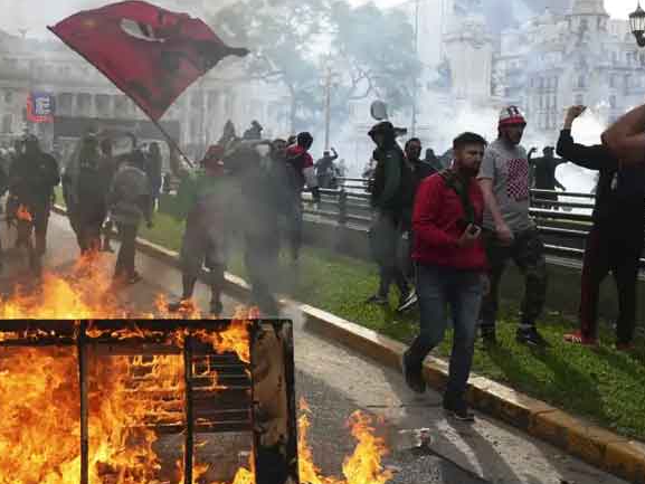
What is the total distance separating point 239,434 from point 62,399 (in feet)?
2.33

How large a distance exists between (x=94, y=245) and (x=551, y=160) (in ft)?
28.4

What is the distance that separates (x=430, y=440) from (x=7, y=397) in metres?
2.58

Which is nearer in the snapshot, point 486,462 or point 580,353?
point 486,462

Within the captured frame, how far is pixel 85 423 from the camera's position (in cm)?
397

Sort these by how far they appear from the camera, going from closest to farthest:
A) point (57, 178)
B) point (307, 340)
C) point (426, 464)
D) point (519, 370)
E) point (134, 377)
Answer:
1. point (134, 377)
2. point (426, 464)
3. point (519, 370)
4. point (307, 340)
5. point (57, 178)

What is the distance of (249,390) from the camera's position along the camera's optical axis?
4244 mm

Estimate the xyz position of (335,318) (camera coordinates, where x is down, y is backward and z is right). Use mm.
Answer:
(671, -9579, 111)

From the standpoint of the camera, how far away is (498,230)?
6501mm

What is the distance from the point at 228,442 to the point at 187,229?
19.6ft

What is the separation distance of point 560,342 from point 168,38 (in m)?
5.56

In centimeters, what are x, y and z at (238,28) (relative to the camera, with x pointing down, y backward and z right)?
(-1104, -5524, -433)

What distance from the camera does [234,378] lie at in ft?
13.9

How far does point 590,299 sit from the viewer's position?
27.6 feet

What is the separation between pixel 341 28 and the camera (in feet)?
183

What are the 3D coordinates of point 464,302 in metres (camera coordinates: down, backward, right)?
(0.35, -6.37, 0.81)

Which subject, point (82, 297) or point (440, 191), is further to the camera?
point (82, 297)

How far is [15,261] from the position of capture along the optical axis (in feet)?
46.9

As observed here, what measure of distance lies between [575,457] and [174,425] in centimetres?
257

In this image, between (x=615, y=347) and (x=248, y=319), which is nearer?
(x=248, y=319)

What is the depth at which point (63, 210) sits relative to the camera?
96.0 feet

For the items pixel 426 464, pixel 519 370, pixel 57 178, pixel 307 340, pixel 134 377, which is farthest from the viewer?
pixel 57 178

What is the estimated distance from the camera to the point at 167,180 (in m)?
33.1
